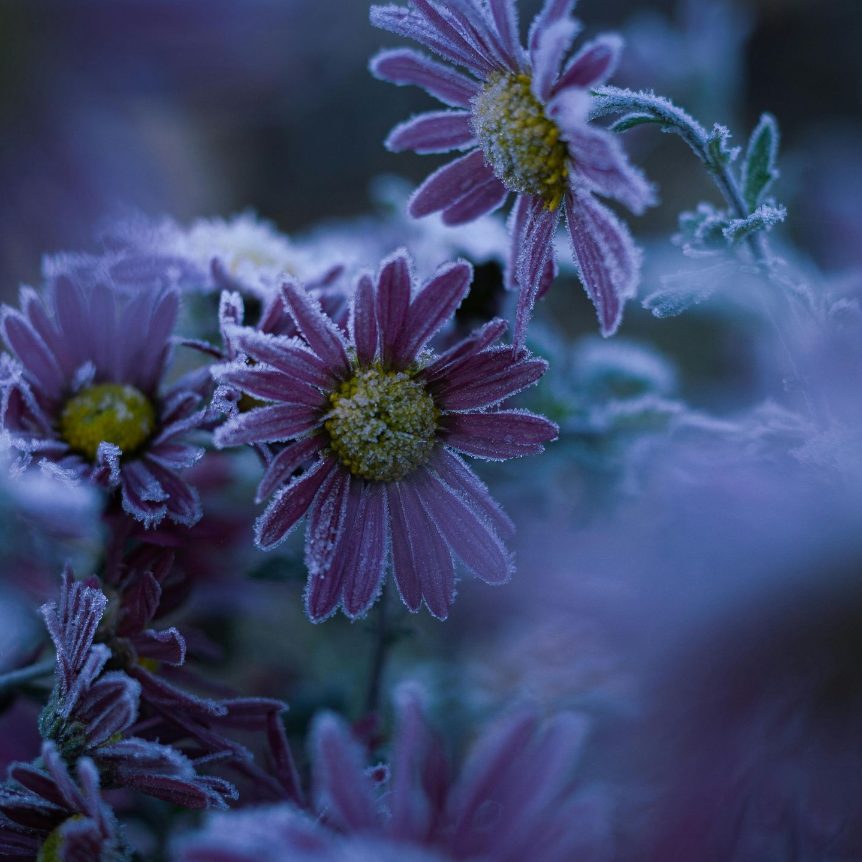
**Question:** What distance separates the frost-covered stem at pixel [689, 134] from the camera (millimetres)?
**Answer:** about 233 mm

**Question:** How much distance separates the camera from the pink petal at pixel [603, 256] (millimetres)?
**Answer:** about 235 mm

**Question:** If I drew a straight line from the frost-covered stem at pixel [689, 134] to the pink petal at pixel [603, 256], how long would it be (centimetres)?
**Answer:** about 2.1 cm

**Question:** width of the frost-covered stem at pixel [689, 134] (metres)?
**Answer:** about 0.003 m

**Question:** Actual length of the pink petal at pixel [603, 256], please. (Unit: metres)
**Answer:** about 0.020 m

